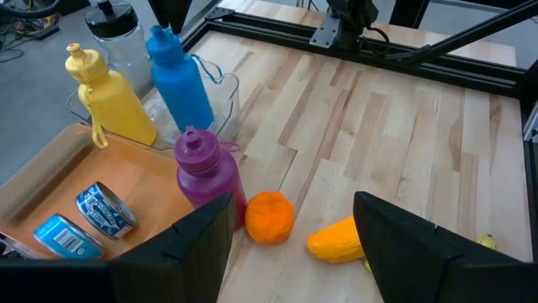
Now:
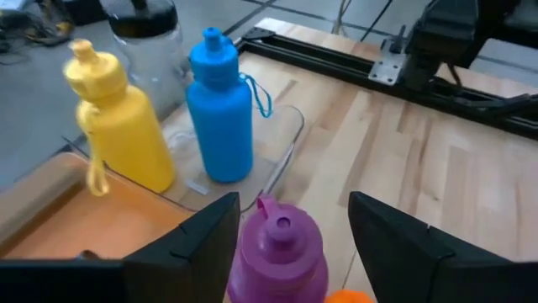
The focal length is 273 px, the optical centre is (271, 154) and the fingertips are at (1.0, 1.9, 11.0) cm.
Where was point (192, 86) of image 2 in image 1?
[154, 67]
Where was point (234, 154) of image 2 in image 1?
[194, 113]
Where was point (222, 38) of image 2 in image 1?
[167, 31]
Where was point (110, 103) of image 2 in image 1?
[99, 83]
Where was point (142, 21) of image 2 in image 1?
[112, 24]
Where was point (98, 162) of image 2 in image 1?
[97, 125]
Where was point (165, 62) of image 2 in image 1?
[134, 51]
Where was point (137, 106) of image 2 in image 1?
[118, 84]
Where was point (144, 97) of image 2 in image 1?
[122, 77]
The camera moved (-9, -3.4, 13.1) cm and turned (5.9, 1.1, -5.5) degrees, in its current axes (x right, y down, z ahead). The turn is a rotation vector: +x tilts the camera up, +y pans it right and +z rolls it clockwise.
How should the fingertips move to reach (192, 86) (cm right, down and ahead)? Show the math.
Match in image 1: (154, 67)
Lens distortion: small
Corrected for the turn = (154, 67) rotated by (-5.9, -1.1, 5.5) degrees = (159, 86)
Shift in x = 159 − 192 = -33 px
Pixels from centre = 159 − 271 = -112 px
Depth = (focal length × move right − pixels from centre × move ahead) ÷ shift = (273 × (-9) − (-112) × 13.1) ÷ (-33) = (-2457 − (-1467.2)) ÷ (-33) = -989.8 ÷ (-33) = 30.0 cm
Right of the camera = (x − centre x) × depth ÷ focal length = (192 − 271) × 30.0 ÷ 273 = -8.7 cm
Down from the camera = (y − centre y) × depth ÷ focal length = (86 − 154) × 30.0 ÷ 273 = -7.5 cm
Offset = (right, down, depth) − fingertips = (-8.7, -7.5, 30.0) − (1.0, 1.9, 11.0) = (-9.7, -9.4, 19.0) cm
Between the fingers? no
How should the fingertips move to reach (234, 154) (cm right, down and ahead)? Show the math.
Match in image 1: (194, 113)
Lens distortion: small
Corrected for the turn = (194, 113) rotated by (-5.9, -1.1, 5.5) degrees = (192, 134)
Shift in x = 192 − 234 = -42 px
Pixels from centre = 192 − 271 = -79 px
Depth = (focal length × move right − pixels from centre × move ahead) ÷ shift = (273 × (-9) − (-79) × 13.1) ÷ (-42) = (-2457 − (-1034.9)) ÷ (-42) = -1422.1 ÷ (-42) = 33.9 cm
Right of the camera = (x − centre x) × depth ÷ focal length = (234 − 271) × 33.9 ÷ 273 = -4.6 cm
Down from the camera = (y − centre y) × depth ÷ focal length = (154 − 154) × 33.9 ÷ 273 = 0.0 cm
Offset = (right, down, depth) − fingertips = (-4.6, 0.0, 33.9) − (1.0, 1.9, 11.0) = (-5.6, -1.9, 22.9) cm
Between the fingers? no
